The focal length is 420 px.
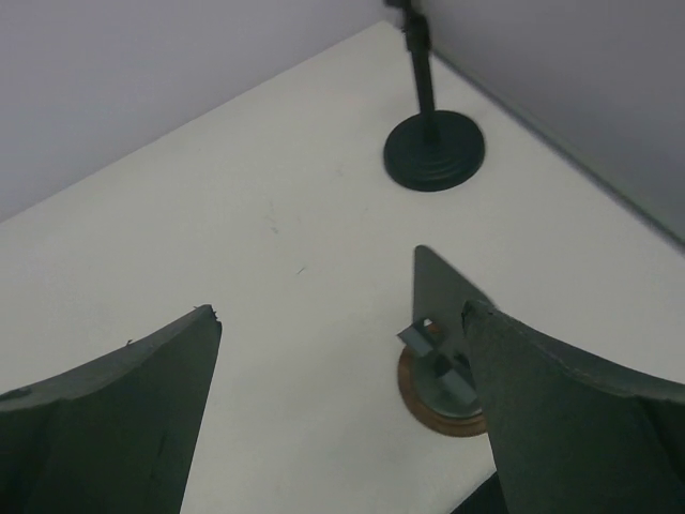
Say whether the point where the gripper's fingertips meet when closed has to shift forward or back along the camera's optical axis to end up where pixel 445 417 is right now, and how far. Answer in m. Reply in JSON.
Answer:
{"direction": "forward", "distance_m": 0.163}

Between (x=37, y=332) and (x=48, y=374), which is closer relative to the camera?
(x=48, y=374)

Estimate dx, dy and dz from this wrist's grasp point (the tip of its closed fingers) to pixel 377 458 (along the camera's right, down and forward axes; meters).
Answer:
(0.027, 0.130, 0.164)

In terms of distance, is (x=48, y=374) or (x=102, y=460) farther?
(x=48, y=374)

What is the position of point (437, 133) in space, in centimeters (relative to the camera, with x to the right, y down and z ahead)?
(9.9, -13.8, 44.3)

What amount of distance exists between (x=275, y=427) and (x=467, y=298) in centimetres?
21.2

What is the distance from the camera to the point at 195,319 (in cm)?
12.7

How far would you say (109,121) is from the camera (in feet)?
1.940

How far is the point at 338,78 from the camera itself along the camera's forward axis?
1.938 feet

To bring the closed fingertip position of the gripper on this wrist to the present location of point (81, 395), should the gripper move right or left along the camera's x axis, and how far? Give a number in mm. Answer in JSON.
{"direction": "left", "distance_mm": 46}

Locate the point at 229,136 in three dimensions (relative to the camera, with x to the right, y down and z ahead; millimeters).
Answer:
(-161, -177, 585)

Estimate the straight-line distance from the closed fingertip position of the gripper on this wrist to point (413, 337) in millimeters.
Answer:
155

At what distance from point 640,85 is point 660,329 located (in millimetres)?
210

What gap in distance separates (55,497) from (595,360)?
106 millimetres

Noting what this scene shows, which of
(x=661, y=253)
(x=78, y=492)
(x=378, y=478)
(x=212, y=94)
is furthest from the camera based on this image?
(x=212, y=94)

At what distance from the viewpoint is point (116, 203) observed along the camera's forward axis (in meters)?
0.571

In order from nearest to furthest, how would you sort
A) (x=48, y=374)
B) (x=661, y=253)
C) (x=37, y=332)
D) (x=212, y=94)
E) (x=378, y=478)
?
(x=378, y=478) < (x=661, y=253) < (x=48, y=374) < (x=37, y=332) < (x=212, y=94)

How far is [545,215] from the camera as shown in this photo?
387 millimetres

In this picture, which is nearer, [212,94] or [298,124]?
[298,124]

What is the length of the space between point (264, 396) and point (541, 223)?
0.294m

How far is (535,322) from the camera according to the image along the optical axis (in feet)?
1.106

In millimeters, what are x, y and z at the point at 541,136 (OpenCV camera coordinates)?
(213, -136, 449)

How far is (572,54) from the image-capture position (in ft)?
1.337

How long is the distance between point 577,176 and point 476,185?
9.4 cm

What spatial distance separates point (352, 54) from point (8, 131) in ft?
1.578

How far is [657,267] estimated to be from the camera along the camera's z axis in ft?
1.098

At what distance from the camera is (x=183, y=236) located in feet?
1.639
